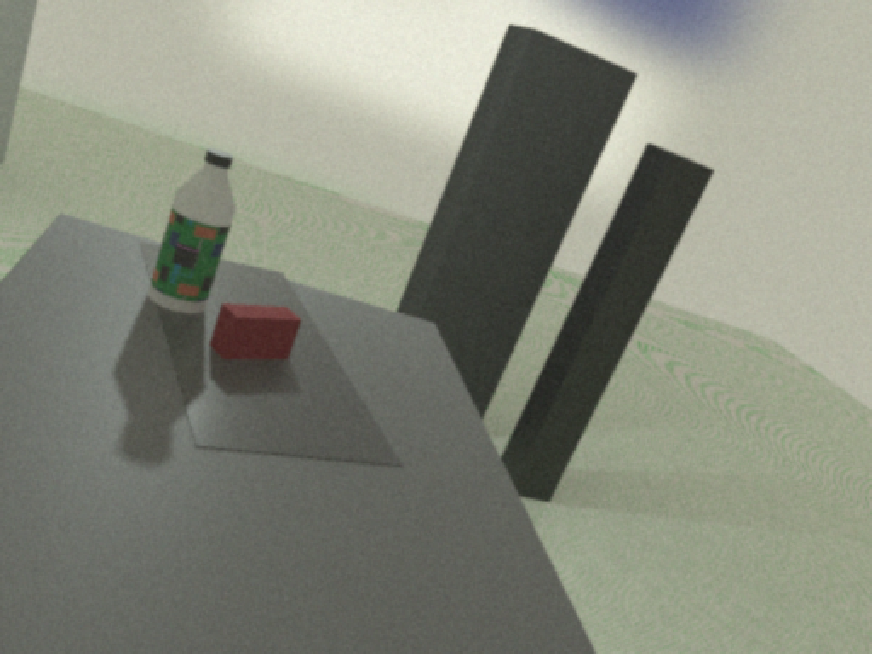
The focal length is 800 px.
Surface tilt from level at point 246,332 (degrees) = 90
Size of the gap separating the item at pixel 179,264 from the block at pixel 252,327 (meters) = 0.076
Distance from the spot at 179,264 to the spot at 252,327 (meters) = 0.126
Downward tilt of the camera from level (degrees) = 18
